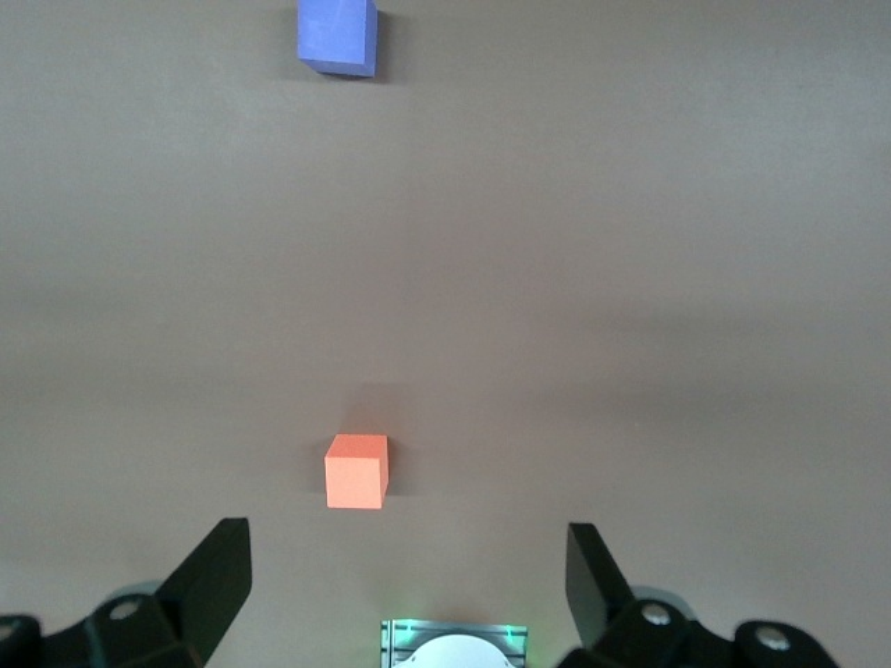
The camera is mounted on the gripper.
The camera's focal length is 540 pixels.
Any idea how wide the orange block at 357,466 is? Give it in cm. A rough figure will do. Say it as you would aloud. Seven centimetres.
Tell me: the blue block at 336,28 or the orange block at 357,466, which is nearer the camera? The blue block.
